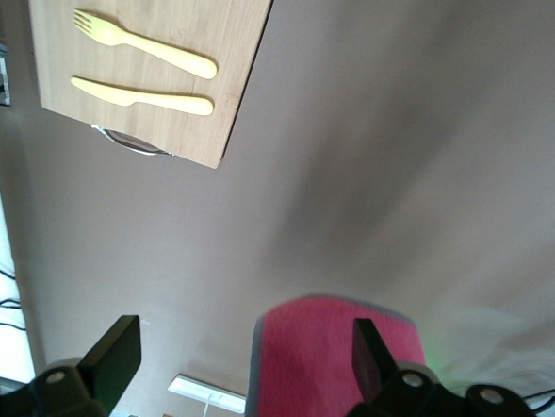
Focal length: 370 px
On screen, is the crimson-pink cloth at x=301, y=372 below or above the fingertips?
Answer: The crimson-pink cloth at x=301, y=372 appears below the fingertips in the photo.
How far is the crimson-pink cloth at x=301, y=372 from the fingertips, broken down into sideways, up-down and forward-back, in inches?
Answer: The crimson-pink cloth is 1.0 inches right, 1.6 inches down and 1.0 inches forward.
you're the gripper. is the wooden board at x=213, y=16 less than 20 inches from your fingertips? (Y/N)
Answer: Y
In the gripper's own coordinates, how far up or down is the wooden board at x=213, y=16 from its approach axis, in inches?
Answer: The up/down offset of the wooden board at x=213, y=16 from the tool axis, in the end effector's frame, is 8.4 inches up.
